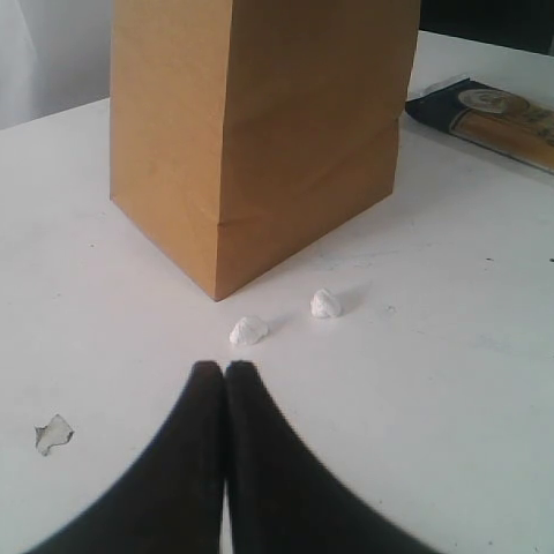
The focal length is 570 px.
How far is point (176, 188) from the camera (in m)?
0.398
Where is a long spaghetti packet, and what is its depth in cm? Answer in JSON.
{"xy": [533, 133], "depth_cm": 54.1}
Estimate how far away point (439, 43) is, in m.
0.875
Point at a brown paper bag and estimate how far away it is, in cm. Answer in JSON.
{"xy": [256, 109], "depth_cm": 34.2}
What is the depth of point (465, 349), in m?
0.349
